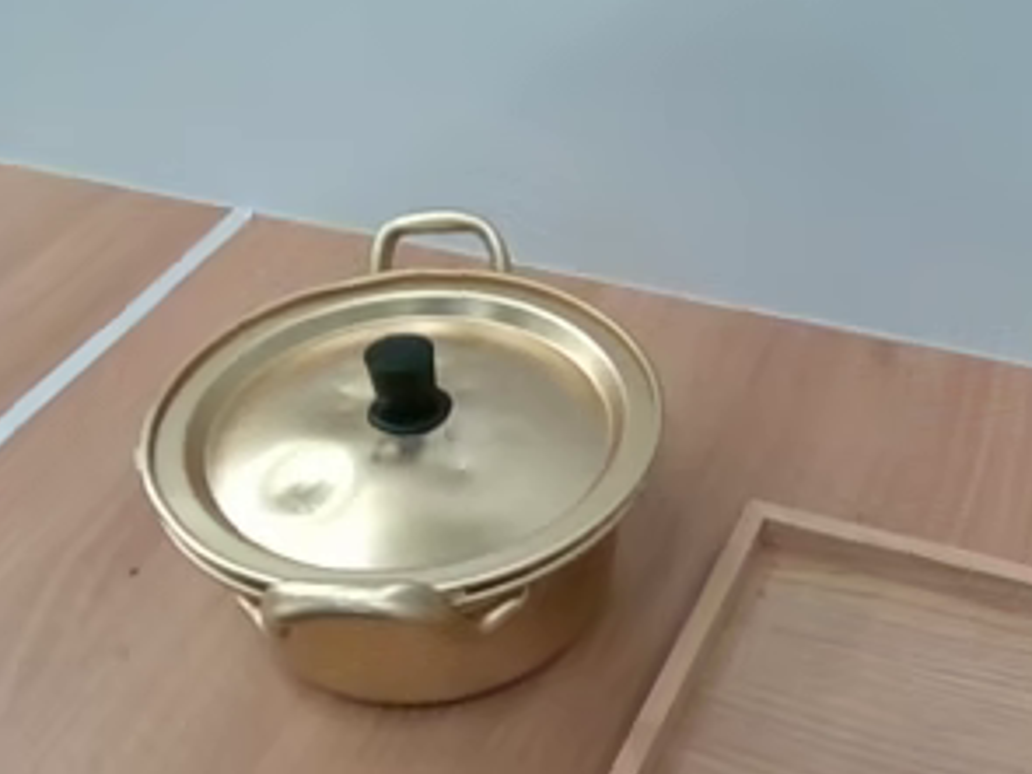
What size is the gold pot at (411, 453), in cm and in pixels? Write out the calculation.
Physical size ≈ 16.7 cm
Edges: (278, 304), (580, 636)
Size in pixels = √((580 − 278)² + (636 − 304)²) = 449 px
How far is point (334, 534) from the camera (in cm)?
41.5
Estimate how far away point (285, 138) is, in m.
0.659
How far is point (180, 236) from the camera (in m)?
0.682
